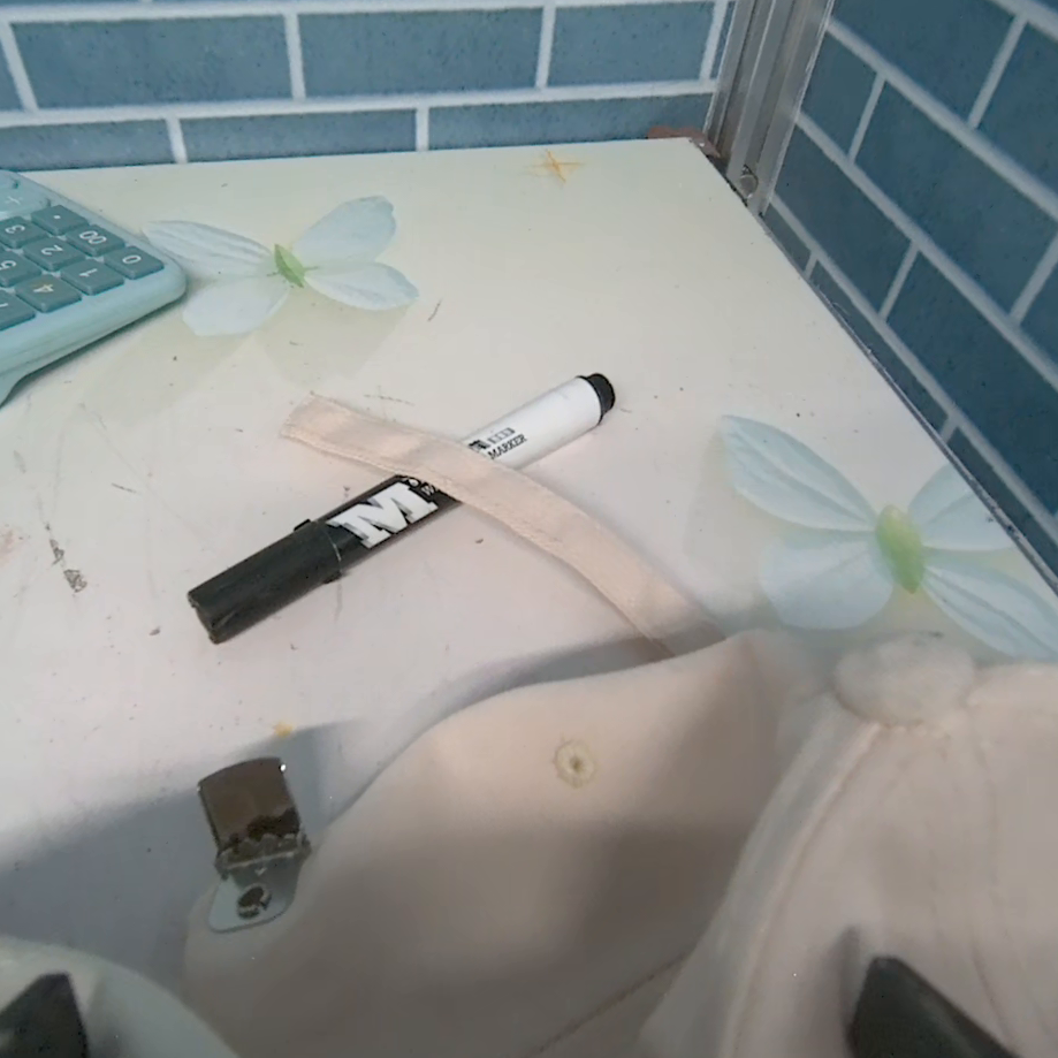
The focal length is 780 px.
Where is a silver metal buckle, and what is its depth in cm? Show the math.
Position in the image: (265, 847)
Edges: (215, 846), (308, 839)
Span in pixels = sqrt((308 - 215)^2 + (846 - 839)^2) = 93 px
Actual span: about 1.9 cm
Distance = focal length * actual span / span in pixels = 780 * 1.9 / 93 = 15.9 cm
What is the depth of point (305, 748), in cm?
19.1
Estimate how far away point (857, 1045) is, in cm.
8.2
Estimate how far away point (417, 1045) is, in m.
0.148
